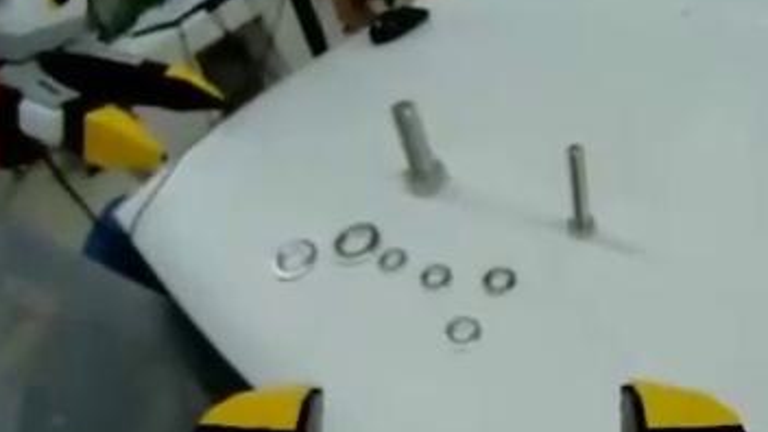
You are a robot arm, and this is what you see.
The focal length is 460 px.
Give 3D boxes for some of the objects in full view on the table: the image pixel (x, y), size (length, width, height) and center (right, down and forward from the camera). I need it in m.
1. metal bolt: [581, 223]; [0.014, 0.006, 0.058]; [0.110, -0.011, 0.245] m

